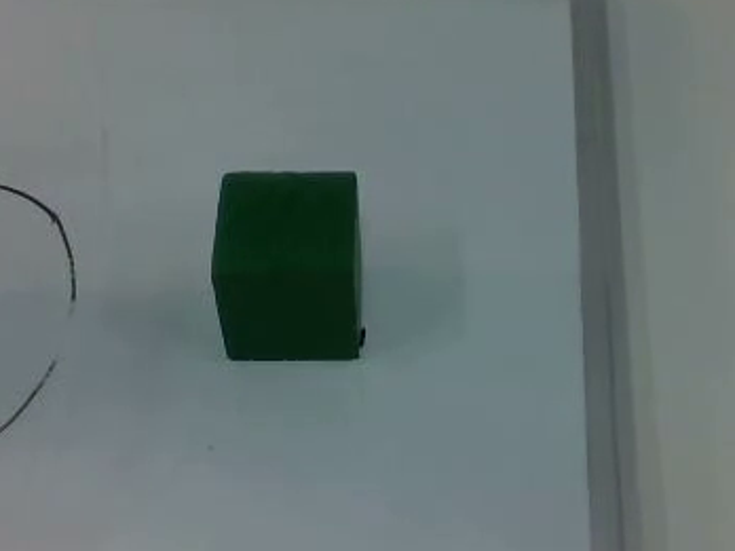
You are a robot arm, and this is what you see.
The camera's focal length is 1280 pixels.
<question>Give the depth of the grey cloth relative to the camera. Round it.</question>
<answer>Not found.</answer>
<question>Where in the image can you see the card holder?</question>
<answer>Card holder not visible.</answer>
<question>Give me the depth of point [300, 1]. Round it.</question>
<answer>~0.61m.</answer>
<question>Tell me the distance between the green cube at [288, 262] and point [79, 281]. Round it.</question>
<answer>~0.11m.</answer>
